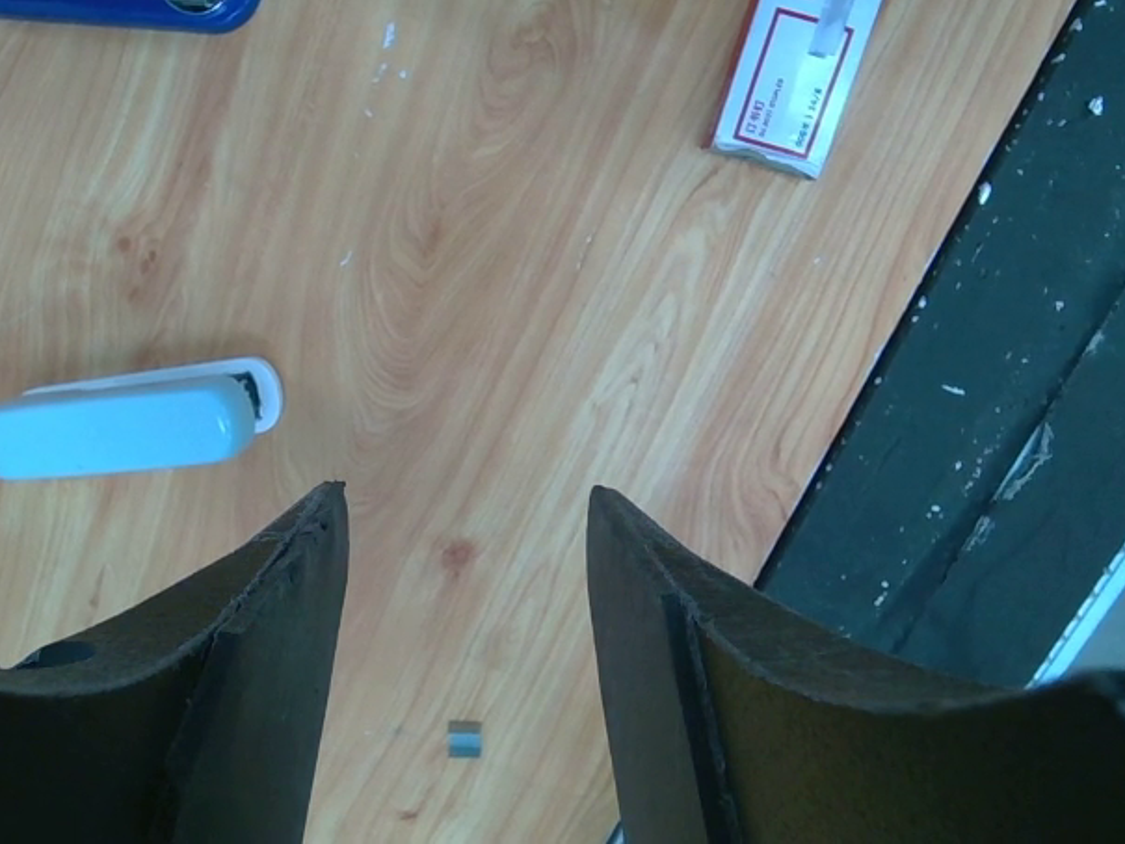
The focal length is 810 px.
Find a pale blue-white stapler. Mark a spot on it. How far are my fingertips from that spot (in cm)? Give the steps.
Where the fingertips would meet: at (464, 499), depth ≈ 14.9 cm
Pale blue-white stapler: at (125, 422), depth ≈ 27.1 cm
Ahead = object depth − fingertip depth = 27.1 − 14.9 = 12.2 cm
Right of the fingertips ≈ -11.6 cm
Down from the fingertips ≈ -1.2 cm
Straight-line distance = √(ahead² + right² + down²) = √(12.2² + (-11.6)² + (-1.2)²) = 16.9 cm
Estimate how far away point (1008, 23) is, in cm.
26.9
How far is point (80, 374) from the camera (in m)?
0.317
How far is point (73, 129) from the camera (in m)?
0.293
